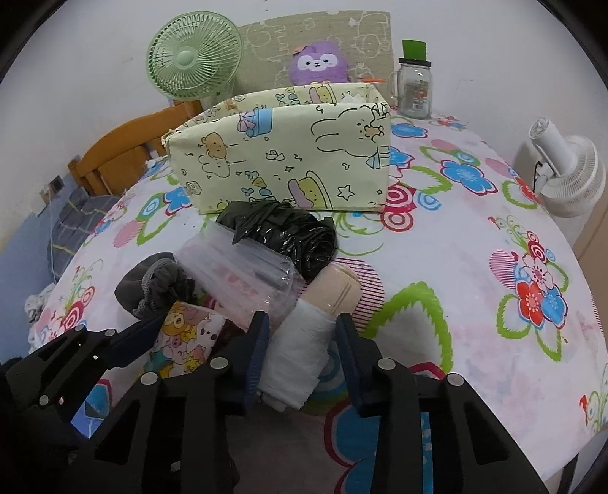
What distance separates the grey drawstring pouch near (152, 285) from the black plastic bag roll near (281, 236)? 0.093m
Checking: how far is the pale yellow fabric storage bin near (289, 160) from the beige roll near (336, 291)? 0.107m
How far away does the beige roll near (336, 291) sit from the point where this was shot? 0.125m
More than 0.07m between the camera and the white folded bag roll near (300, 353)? yes
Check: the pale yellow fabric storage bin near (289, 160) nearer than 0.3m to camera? yes
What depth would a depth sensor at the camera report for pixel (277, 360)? 0.104m
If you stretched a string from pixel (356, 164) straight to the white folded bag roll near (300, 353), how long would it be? 0.136m
